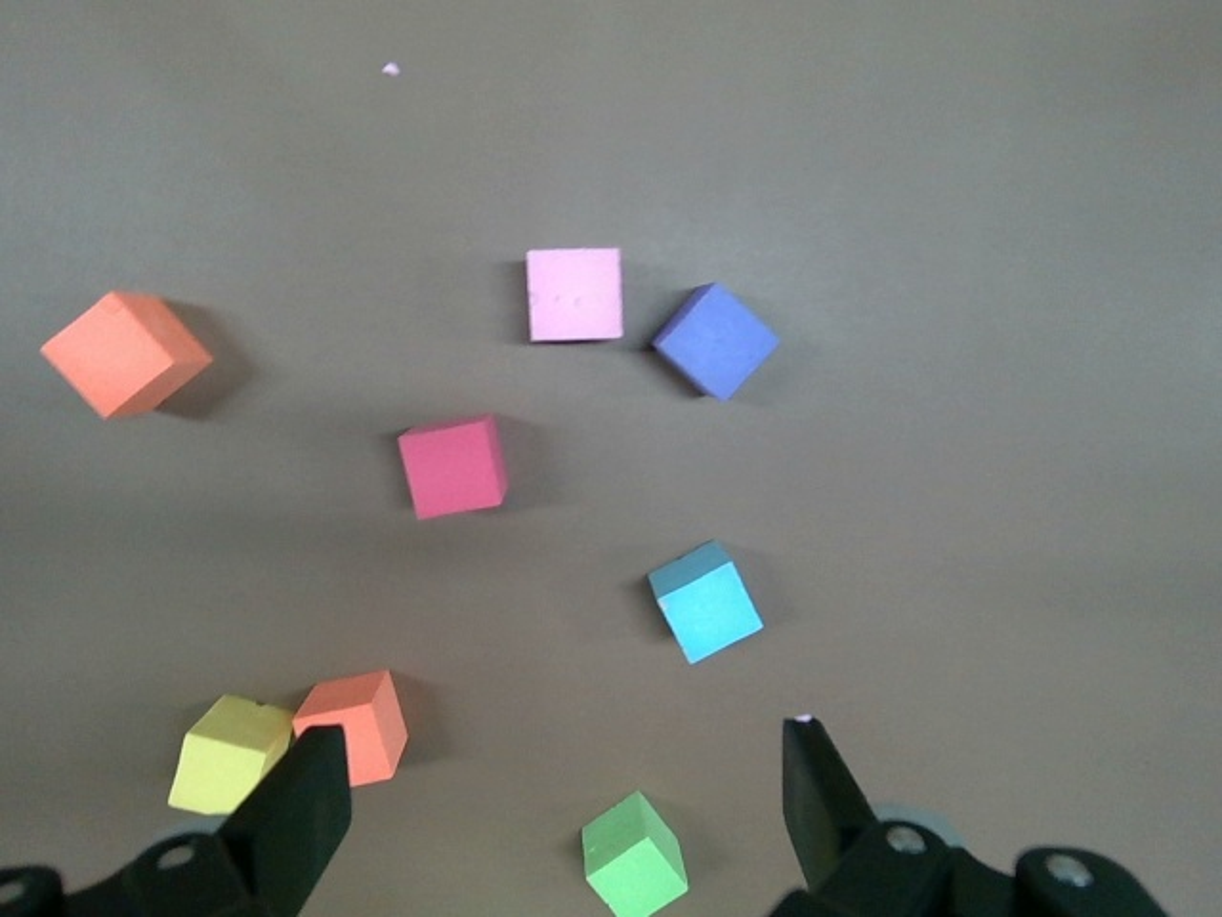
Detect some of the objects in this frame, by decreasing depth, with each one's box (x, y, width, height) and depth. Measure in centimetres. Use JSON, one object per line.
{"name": "green cube", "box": [582, 791, 105, 126], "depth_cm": 57.0}
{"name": "blue cube", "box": [647, 541, 117, 122], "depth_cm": 53.6}
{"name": "yellow cube", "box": [168, 695, 124, 119], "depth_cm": 53.5}
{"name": "orange cube", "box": [292, 671, 117, 116], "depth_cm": 53.3}
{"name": "blue cube", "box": [653, 283, 126, 118], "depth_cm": 50.6}
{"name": "light pink cube", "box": [399, 415, 109, 105], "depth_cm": 50.5}
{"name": "light pink cube", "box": [527, 248, 95, 94], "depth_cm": 49.6}
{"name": "orange cube", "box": [42, 290, 170, 128], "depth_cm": 48.4}

